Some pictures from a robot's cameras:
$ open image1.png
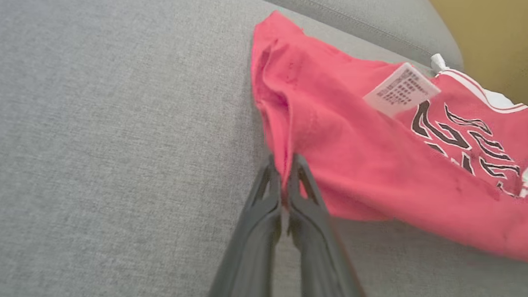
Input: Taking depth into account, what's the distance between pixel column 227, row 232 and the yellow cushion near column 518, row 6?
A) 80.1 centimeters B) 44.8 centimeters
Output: A
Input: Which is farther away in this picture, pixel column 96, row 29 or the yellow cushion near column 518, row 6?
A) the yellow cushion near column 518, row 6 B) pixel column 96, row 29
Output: A
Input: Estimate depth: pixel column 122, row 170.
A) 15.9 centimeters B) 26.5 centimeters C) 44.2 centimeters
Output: A
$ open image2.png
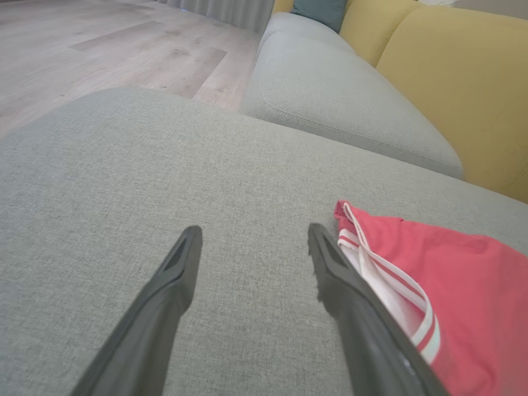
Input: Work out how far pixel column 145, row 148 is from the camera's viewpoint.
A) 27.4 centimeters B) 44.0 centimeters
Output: A
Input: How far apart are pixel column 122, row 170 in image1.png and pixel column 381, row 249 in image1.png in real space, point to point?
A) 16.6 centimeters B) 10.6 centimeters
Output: A
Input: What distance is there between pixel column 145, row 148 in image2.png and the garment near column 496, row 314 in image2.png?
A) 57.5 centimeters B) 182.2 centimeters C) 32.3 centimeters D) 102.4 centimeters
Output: C
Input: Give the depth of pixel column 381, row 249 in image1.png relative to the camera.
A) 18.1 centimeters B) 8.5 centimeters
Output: A
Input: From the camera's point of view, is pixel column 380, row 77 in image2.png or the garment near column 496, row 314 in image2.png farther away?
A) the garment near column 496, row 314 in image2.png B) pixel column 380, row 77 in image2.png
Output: B
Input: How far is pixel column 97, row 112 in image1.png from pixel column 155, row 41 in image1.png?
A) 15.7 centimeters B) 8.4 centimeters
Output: B
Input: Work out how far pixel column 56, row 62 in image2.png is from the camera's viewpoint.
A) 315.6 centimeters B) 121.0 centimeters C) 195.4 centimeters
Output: B
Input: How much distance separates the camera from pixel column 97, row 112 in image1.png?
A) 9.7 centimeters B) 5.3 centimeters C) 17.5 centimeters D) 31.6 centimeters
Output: C
